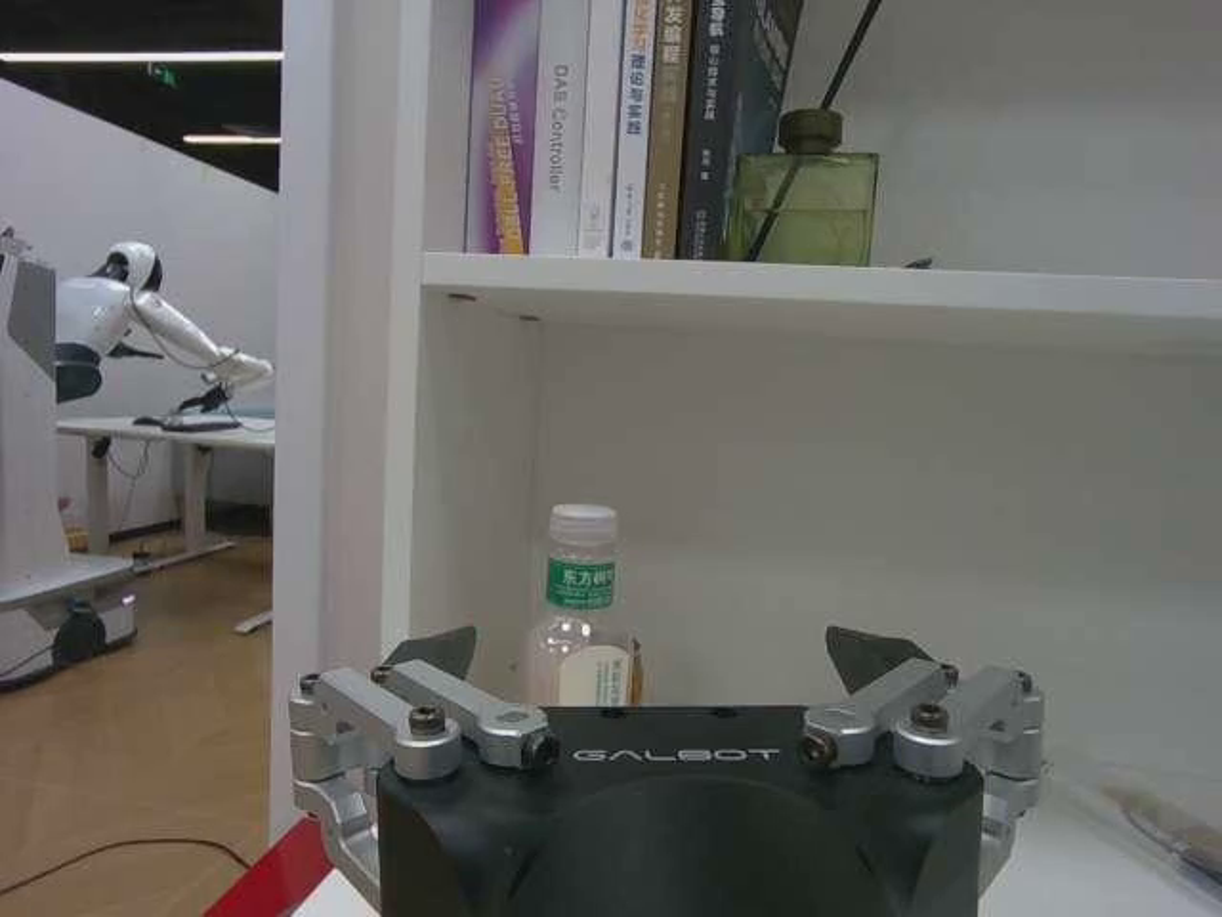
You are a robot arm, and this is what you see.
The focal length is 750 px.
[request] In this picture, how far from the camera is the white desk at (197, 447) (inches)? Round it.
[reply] about 142 inches
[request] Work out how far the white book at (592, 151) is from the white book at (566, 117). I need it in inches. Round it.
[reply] about 1 inch
